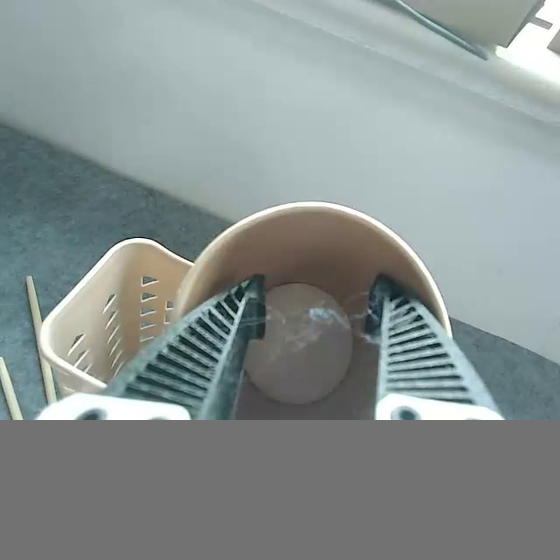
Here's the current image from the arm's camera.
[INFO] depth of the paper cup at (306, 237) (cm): 12
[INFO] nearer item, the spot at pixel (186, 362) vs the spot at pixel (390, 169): spot at pixel (186, 362)
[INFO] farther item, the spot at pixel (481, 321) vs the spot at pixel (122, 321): spot at pixel (481, 321)
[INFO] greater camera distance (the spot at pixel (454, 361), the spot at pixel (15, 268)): spot at pixel (15, 268)
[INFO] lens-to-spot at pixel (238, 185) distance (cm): 44
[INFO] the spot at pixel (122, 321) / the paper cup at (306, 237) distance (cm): 17
